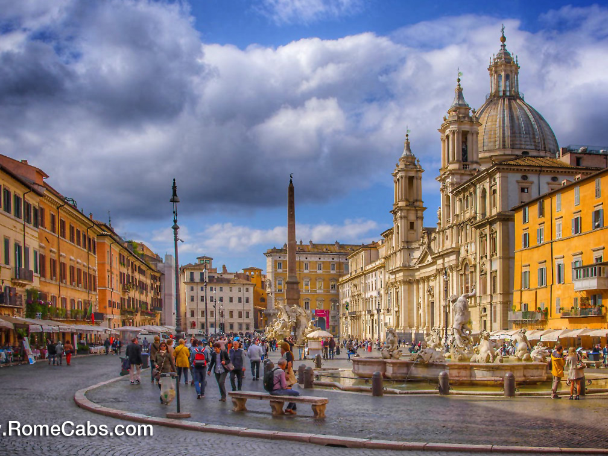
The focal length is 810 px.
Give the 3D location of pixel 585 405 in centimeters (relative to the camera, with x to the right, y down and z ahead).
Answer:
(689, 432, 1967)

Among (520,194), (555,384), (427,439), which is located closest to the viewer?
(427,439)

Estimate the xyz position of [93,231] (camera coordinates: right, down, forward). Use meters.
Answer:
(-16.43, 0.31, 63.25)

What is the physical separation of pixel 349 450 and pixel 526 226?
48.9 metres

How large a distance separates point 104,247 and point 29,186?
2176cm

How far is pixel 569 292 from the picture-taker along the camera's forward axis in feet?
168

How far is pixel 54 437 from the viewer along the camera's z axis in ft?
44.0

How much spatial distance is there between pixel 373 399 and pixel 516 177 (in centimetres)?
4760

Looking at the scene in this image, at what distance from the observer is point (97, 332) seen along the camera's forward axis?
5356 centimetres

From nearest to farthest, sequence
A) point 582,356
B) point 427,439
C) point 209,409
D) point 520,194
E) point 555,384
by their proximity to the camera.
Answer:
point 427,439 → point 209,409 → point 555,384 → point 582,356 → point 520,194

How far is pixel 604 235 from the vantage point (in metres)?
46.8

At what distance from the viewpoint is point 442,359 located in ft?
93.7

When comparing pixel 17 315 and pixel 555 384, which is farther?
pixel 17 315

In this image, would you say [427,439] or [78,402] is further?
[78,402]

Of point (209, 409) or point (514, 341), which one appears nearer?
point (209, 409)

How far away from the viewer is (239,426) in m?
14.6

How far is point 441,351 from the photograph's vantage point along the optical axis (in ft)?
102

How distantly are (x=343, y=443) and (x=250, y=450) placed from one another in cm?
154

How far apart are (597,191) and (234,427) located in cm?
3869

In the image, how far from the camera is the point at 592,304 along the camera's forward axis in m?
48.0

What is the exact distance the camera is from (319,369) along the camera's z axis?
3515 cm

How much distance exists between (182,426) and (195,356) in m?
5.10

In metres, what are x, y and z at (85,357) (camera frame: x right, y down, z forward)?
(-12.90, 7.67, 47.87)
